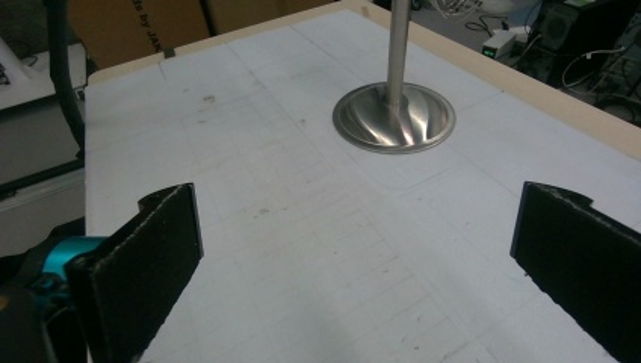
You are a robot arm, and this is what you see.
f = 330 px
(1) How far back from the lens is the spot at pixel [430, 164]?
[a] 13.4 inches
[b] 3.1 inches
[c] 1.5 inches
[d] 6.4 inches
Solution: [a]
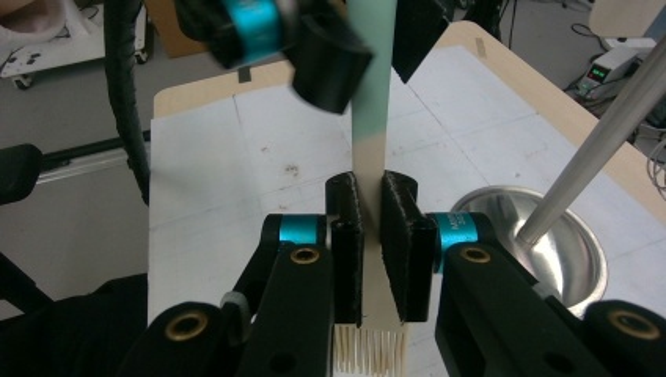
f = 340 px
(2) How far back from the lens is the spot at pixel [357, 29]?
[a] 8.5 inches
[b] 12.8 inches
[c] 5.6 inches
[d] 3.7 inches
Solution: [d]
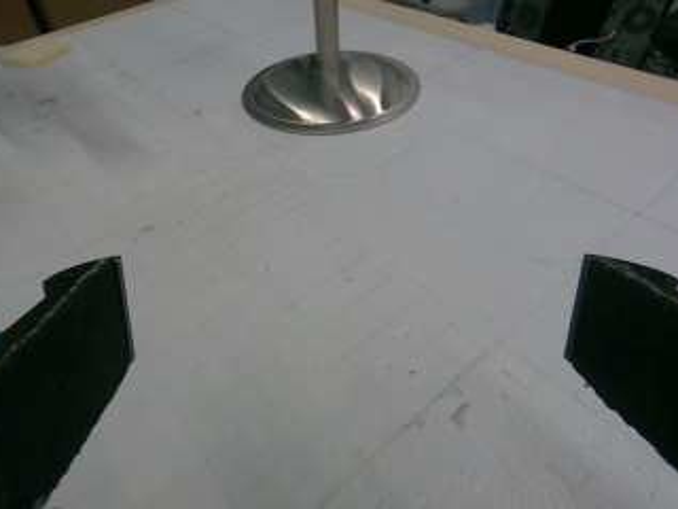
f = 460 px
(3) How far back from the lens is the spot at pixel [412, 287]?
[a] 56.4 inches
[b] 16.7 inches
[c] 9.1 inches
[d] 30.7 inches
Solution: [c]
